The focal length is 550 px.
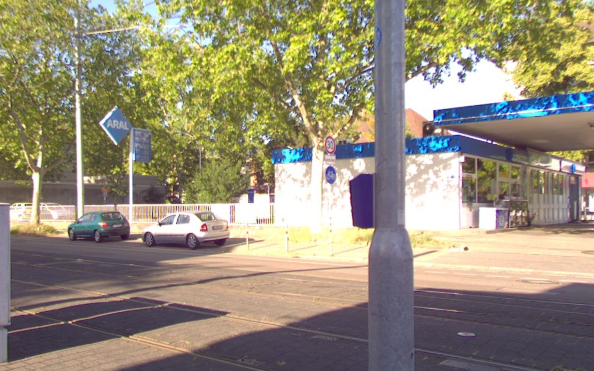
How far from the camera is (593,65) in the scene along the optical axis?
6252cm

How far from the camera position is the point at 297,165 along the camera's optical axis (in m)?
28.3

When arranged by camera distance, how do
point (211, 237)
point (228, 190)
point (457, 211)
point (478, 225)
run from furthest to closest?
point (228, 190)
point (478, 225)
point (457, 211)
point (211, 237)

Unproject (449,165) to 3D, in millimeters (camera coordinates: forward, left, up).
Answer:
(23776, -6236, 781)

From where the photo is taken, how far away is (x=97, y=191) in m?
51.4

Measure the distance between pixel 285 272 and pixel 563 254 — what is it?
9297mm

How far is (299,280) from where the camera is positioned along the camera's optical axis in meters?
10.2

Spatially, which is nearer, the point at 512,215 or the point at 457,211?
the point at 457,211

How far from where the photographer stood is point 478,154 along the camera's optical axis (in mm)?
25120

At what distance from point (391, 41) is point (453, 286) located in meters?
8.39

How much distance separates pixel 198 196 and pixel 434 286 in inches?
1072

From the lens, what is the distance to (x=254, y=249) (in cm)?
2037

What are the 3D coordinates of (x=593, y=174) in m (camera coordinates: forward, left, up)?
(51.82, -25.94, 0.92)

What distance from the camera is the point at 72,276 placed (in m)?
10.9

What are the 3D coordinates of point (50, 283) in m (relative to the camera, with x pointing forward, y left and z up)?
(9.75, 4.52, -1.75)

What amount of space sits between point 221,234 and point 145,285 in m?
11.9

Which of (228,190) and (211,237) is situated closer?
(211,237)

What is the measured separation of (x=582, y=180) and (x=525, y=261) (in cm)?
3225

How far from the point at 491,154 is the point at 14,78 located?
25.2 meters

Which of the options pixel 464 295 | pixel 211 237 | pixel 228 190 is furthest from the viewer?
pixel 228 190

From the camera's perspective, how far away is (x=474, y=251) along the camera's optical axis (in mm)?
18127

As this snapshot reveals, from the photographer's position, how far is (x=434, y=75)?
855 inches

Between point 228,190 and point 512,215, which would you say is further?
point 228,190
